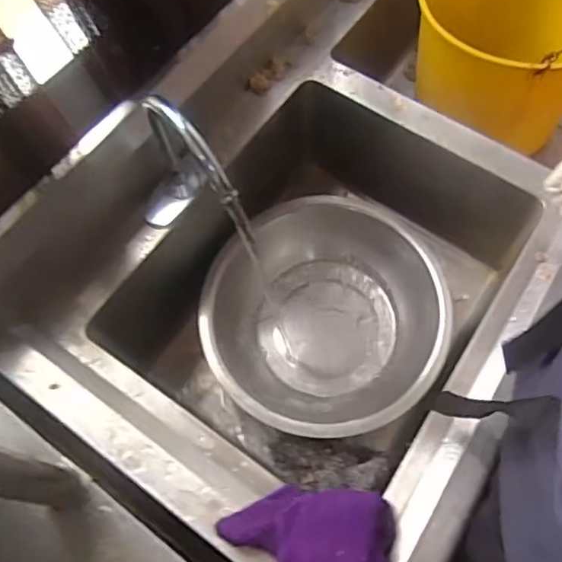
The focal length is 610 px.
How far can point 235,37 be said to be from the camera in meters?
0.83

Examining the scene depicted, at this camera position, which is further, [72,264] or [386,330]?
[386,330]

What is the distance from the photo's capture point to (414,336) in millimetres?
945

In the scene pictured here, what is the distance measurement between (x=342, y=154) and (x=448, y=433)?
51.5 centimetres

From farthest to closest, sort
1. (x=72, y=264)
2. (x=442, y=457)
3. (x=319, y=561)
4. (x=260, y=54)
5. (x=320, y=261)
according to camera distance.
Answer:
(x=320, y=261) → (x=260, y=54) → (x=72, y=264) → (x=442, y=457) → (x=319, y=561)

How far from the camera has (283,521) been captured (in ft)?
2.06

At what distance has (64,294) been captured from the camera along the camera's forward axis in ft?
2.68

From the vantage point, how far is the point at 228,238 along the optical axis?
917mm

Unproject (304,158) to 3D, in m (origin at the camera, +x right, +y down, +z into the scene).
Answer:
(0.040, -0.209, 1.019)

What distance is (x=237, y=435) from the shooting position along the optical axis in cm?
96.1

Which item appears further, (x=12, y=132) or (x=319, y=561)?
(x=12, y=132)

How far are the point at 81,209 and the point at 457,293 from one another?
60.5cm

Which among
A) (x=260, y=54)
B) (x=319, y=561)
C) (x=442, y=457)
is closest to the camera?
(x=319, y=561)

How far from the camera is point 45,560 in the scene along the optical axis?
28.29 inches

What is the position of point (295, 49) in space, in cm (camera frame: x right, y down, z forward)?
(2.3, -37.4, 95.3)

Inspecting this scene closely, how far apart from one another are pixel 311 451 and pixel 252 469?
0.638 ft

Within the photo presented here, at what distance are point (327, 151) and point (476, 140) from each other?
268 mm

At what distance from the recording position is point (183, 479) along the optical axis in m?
0.69

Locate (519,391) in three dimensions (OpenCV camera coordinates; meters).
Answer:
(0.231, 0.106, 0.586)

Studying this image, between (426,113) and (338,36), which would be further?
(338,36)

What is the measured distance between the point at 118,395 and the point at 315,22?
2.147 ft

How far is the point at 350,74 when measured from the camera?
91.8 cm

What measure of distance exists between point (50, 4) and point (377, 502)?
2.066ft
